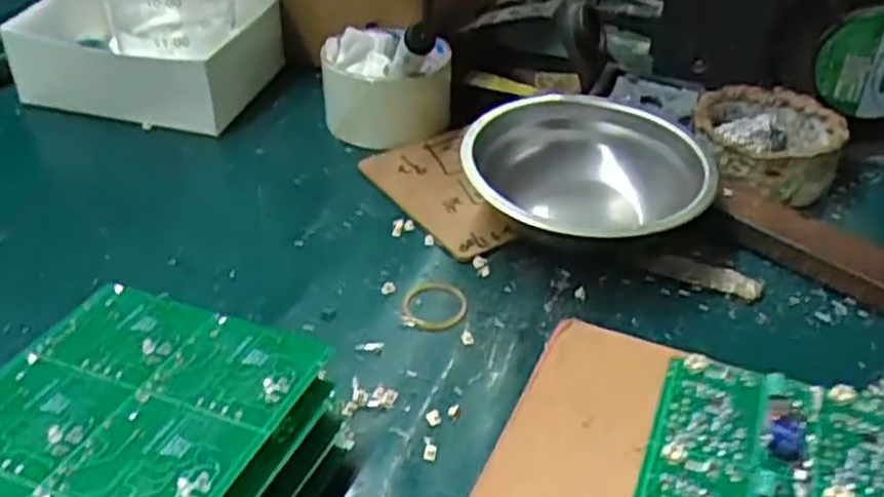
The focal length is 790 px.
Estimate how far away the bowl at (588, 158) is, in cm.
41.6
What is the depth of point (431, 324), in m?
0.37
